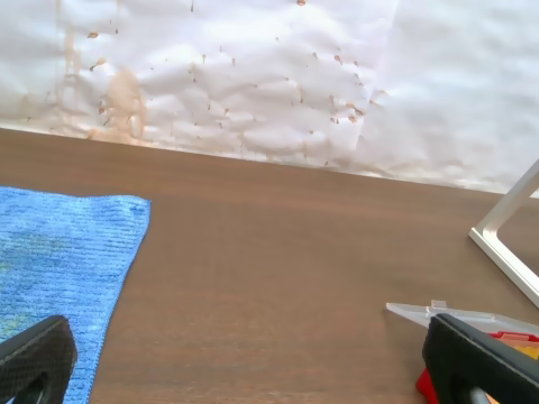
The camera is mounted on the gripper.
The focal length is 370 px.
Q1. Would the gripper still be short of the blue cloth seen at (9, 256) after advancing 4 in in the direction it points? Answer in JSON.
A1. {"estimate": true}

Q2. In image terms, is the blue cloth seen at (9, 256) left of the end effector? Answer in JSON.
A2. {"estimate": true}

